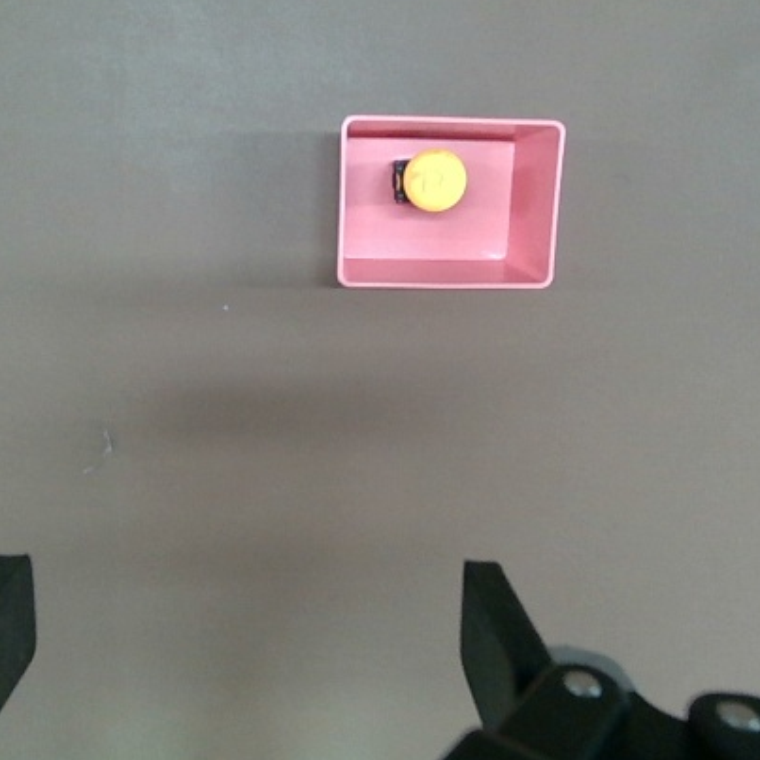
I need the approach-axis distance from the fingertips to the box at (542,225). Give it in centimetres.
Around 34.0cm to go.
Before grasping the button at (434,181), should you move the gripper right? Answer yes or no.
yes
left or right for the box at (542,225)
Easy: right.
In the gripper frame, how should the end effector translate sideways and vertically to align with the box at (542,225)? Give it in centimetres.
The gripper should go 17.6cm right and 8.1cm up.
